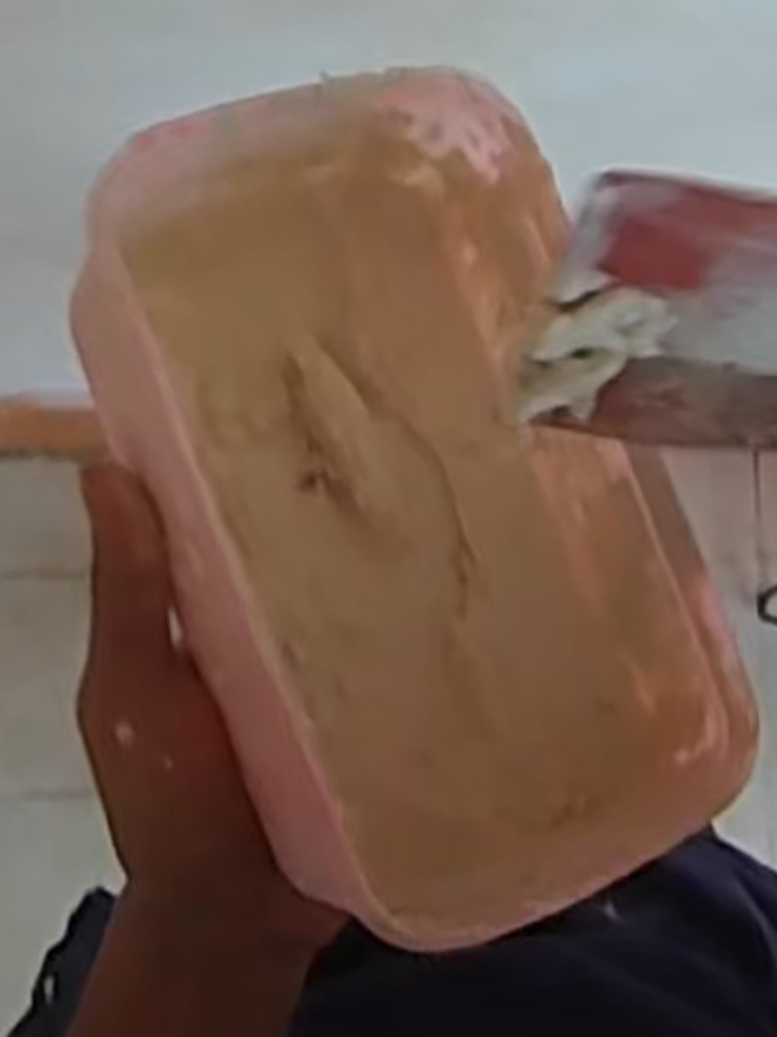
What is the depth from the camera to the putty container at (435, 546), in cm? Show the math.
Opposite edges: (234, 99), (553, 914)
True size parallel to the image plane ≈ 20.8 cm
Size in pixels = √((553 - 234)² + (914 - 99)²) = 875 px
Focal length ≈ 1490 px
Depth = focal length · true size / size in pixels = 1490 · 20.8 / 875 = 35.4 cm
